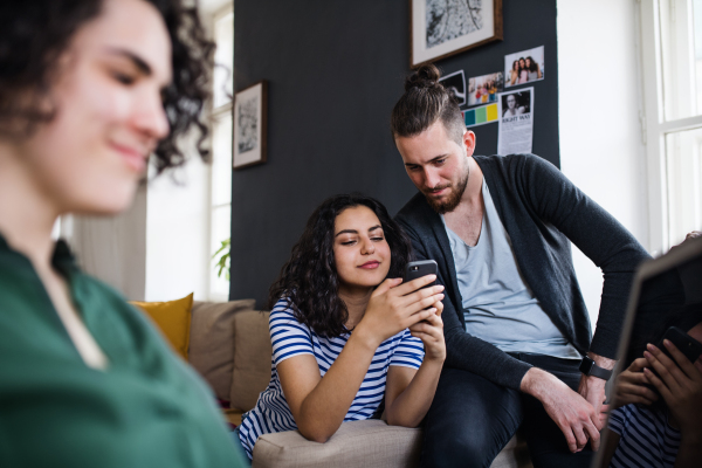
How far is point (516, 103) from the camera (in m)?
1.950
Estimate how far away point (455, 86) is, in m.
2.141
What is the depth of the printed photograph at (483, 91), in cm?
205.3
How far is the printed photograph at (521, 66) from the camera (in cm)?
193.2
